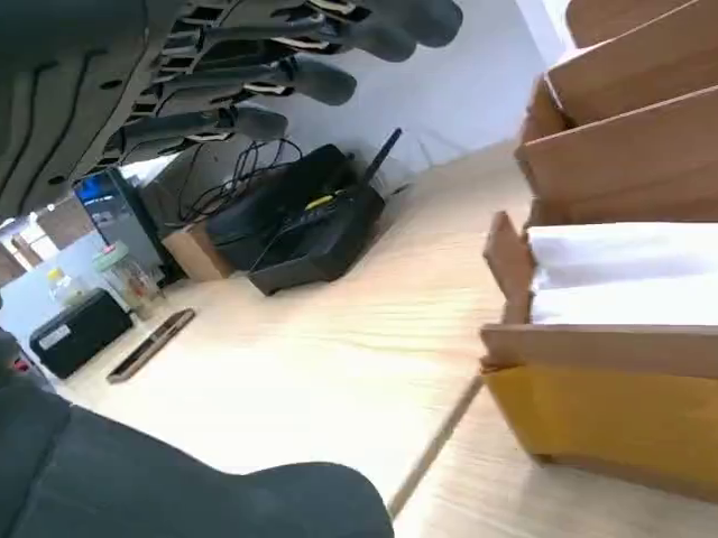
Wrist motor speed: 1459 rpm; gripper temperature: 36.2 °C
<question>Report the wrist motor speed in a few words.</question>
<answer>1459 rpm</answer>
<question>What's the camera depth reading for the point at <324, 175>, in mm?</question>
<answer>Seen from the camera, the point at <324, 175> lies at a depth of 758 millimetres.</answer>
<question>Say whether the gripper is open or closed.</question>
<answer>Open</answer>
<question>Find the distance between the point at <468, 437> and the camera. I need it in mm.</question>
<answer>The camera is separated from the point at <468, 437> by 232 millimetres.</answer>
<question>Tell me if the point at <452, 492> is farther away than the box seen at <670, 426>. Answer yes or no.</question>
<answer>yes</answer>
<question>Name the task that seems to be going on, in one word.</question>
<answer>Packing</answer>
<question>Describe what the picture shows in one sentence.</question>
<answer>A dark robotic hand with several fingers reaches over a light wooden table that holds an open cardboard box with white lining, a phone-like object, a black case with cables, and some containers in the background.</answer>
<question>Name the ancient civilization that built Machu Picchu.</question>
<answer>The Inca civilization built Machu Picchu.</answer>
